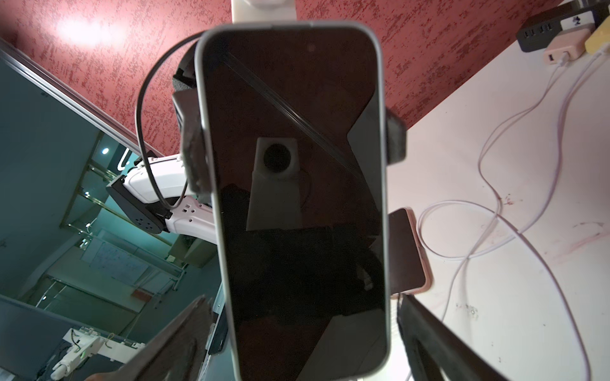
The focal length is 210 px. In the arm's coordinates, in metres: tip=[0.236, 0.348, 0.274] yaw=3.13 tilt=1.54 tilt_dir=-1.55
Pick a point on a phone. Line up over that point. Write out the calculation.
Phone: pixel (410, 267)
Spot straight below the gripper: below the picture
Offset right in the picture ≈ -0.002 m
Offset up in the picture ≈ 0.176 m
Picture right, in the arm's axes = (cos(yaw), sin(yaw)) = (cos(3.13), sin(3.13)) = (-1.000, 0.012)
Picture up, in the arm's axes = (-sin(yaw), cos(yaw)) = (-0.012, -1.000)
Move = offset right × picture right + offset up × picture up = -0.002 × (-1.000, 0.012) + 0.176 × (-0.012, -1.000) = (0.000, -0.176) m
New position = tip + move = (0.236, 0.348) + (0.000, -0.176) = (0.236, 0.172) m
Distance to move = √(0.000² + (-0.176)²) = 0.176 m
Lined up to begin with (within 0.02 m)? 0.176 ≥ 0.02, so no
